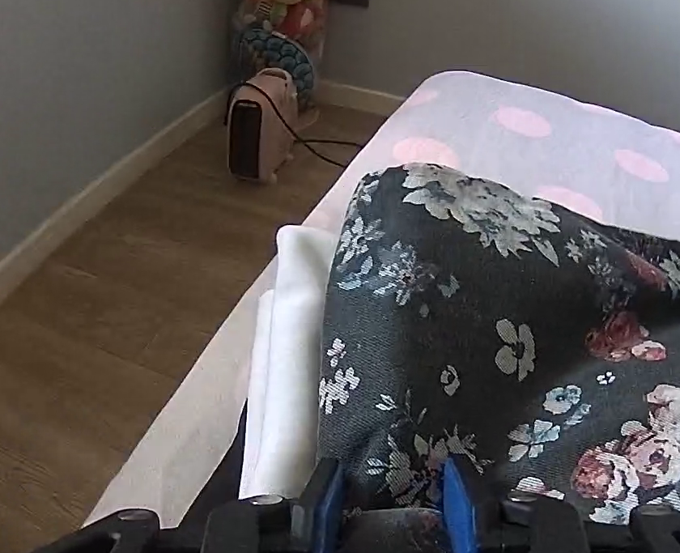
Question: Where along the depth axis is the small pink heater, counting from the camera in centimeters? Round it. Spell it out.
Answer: one hundred thirty-three centimetres

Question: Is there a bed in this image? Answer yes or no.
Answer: yes

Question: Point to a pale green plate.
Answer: not in frame

